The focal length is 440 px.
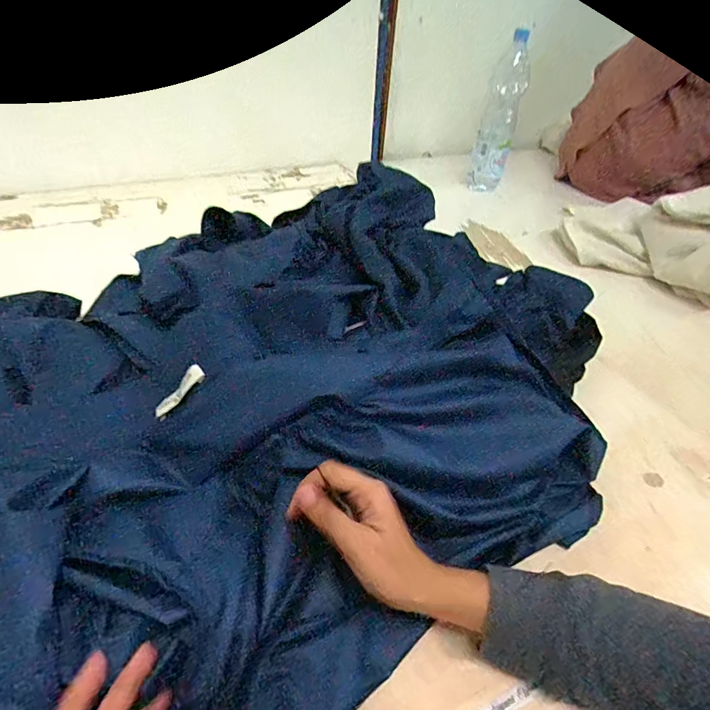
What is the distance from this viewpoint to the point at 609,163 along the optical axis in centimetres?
108.7

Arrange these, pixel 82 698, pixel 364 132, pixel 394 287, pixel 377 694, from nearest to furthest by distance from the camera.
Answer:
1. pixel 82 698
2. pixel 377 694
3. pixel 394 287
4. pixel 364 132

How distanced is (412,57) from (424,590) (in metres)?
1.323

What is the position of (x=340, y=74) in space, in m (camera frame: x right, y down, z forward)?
(-0.037, -0.712, 1.107)

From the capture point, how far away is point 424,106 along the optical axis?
48.72 inches

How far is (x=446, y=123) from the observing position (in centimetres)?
118.9

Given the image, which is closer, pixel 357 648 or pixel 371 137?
pixel 357 648

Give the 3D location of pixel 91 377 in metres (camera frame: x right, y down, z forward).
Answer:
(-0.271, 0.023, 0.449)

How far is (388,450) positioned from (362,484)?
66 millimetres

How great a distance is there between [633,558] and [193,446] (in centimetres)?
41.7

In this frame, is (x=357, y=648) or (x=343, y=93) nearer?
(x=357, y=648)

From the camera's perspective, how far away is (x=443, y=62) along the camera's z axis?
3.711 feet

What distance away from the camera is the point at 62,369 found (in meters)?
0.456

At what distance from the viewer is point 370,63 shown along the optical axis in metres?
1.098

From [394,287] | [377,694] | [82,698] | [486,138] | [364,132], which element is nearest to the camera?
[82,698]

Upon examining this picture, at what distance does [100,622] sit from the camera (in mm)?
282

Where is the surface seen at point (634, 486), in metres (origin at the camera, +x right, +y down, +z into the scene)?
(0.293, 0.138, 0.457)

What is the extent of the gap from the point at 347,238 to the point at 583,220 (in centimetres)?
70.5

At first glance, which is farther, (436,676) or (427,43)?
(427,43)

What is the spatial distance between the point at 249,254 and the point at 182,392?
0.256m

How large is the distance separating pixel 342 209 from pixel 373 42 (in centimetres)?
69.1

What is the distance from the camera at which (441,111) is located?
119.3cm

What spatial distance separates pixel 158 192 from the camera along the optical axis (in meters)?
0.971
